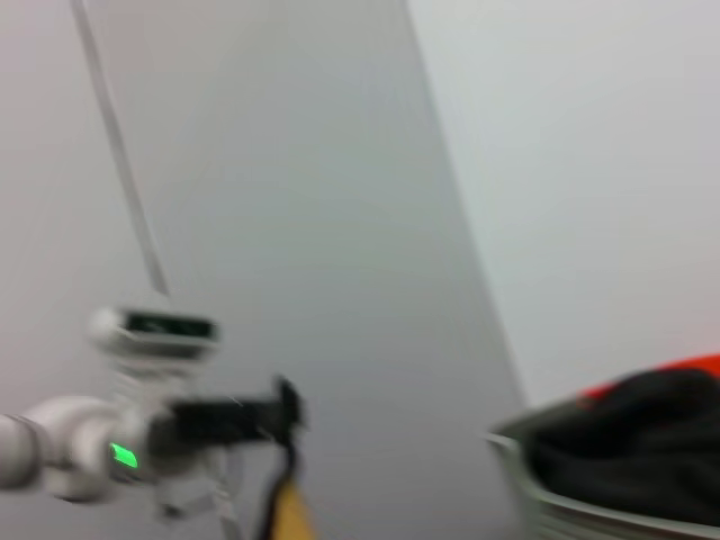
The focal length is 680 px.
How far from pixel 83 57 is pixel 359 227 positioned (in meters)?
0.35

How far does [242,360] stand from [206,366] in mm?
40

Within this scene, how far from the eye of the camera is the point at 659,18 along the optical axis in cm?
60.2

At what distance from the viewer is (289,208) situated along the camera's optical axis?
802 millimetres

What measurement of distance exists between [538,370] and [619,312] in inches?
5.82

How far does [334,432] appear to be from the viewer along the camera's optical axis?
78.9 centimetres

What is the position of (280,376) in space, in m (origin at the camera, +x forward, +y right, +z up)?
(0.775, -0.099, -0.119)

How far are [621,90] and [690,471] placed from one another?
402mm

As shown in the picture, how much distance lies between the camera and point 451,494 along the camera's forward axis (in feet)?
2.72

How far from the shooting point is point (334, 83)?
840 mm

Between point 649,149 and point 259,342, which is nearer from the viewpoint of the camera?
point 649,149

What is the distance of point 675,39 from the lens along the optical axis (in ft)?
1.95

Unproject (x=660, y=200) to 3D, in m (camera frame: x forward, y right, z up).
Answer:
(0.626, 0.267, 0.065)

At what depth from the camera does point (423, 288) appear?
0.85 metres

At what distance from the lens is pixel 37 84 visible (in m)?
0.72

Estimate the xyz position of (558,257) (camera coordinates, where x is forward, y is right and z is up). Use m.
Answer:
(0.743, 0.208, 0.016)

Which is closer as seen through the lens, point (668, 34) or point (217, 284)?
point (668, 34)

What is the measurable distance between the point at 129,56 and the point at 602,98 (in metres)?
0.50

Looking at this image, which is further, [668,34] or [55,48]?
[55,48]

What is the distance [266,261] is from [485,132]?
29.7 cm

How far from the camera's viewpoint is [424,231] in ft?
2.83
